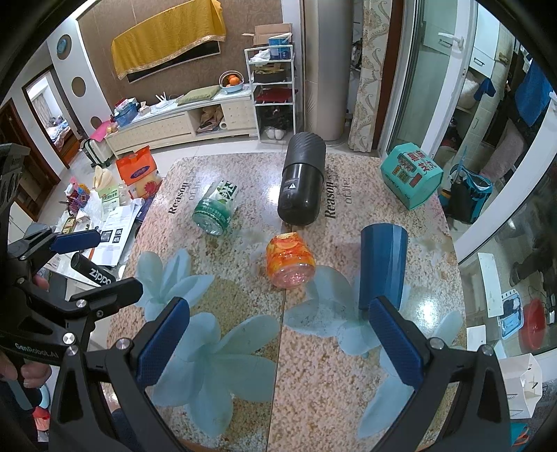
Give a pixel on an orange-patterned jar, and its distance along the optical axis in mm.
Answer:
(290,259), 263 mm

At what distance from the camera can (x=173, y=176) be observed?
1.515 feet

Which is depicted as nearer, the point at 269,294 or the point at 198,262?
the point at 269,294

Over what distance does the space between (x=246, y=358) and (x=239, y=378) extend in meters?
0.033

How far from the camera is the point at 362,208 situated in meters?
0.372

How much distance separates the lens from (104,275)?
22.73 inches

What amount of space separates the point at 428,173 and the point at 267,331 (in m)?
0.358

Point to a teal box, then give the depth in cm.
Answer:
(411, 179), 30.7 cm

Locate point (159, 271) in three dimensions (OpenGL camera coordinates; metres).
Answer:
(-0.217, -0.063, -0.336)

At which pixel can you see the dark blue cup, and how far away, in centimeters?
(383, 269), 24.9 centimeters

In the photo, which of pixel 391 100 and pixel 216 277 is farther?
pixel 391 100

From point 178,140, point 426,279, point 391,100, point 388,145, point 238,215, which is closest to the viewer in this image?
point 426,279

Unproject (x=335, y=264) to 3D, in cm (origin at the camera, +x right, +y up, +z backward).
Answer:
(8.5, -4.4, -32.2)

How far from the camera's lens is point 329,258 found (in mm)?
328

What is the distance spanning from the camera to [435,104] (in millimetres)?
1018

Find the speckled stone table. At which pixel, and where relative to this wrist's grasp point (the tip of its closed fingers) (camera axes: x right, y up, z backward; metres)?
[313,382], offset (0.044, -0.162, -0.107)

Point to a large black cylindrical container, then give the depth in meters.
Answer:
[302, 184], 0.318 meters

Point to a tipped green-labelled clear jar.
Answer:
[216,209]

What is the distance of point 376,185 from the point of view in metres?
0.399

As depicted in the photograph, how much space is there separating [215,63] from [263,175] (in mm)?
1679

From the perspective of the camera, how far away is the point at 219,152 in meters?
1.648

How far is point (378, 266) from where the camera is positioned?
25.4 cm

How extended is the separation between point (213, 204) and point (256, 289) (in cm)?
14.7
